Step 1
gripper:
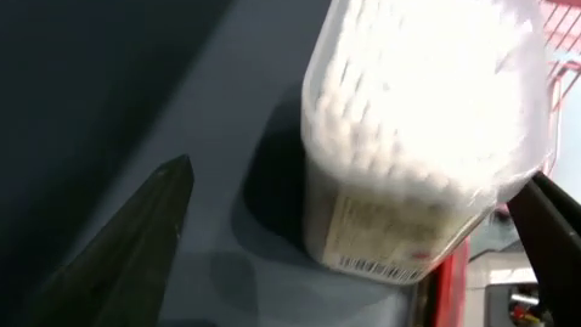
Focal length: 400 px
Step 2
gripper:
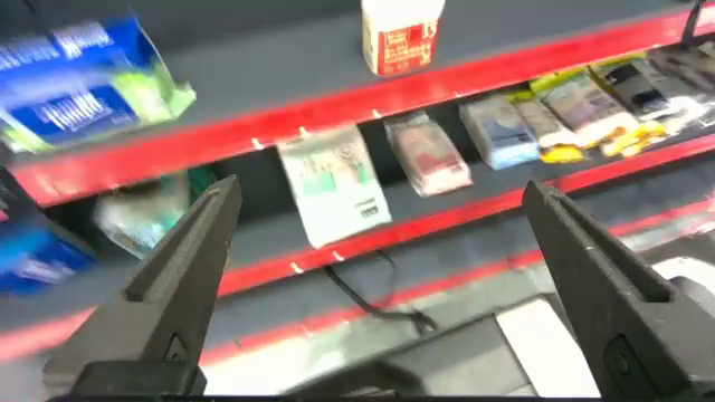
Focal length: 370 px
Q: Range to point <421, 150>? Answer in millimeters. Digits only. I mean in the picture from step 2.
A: 837
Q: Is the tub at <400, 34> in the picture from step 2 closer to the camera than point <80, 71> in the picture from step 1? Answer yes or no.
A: No
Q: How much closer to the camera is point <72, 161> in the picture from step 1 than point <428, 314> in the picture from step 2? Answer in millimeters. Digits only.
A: 885
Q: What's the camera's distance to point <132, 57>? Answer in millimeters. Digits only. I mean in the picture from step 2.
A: 339
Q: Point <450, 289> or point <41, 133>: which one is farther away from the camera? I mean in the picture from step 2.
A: point <450, 289>
